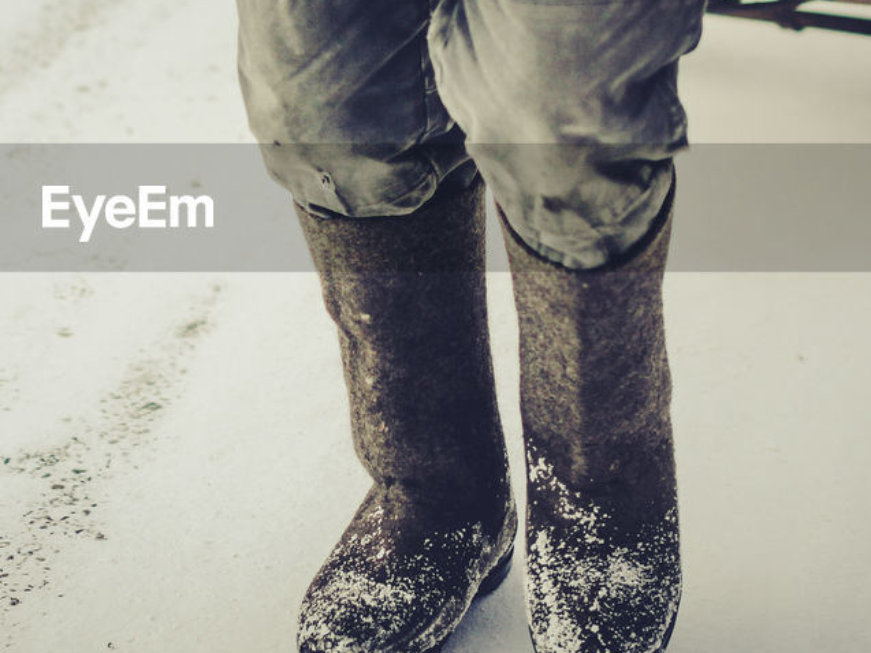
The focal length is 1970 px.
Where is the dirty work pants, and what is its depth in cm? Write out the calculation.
Pixel: (475, 85)
Edge pixels: (241, 71), (678, 99)
Size in the image = sqrt((678 - 241)^2 + (99 - 71)^2) = 438 px
Physical size ≈ 35.5 cm
Depth = focal length * physical size / size in the image = 1970 * 35.5 / 438 = 159.7 cm
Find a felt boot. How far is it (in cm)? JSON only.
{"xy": [408, 446], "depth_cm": 180.6}
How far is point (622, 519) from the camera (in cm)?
174.2
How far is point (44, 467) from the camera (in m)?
2.160
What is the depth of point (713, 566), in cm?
193.3
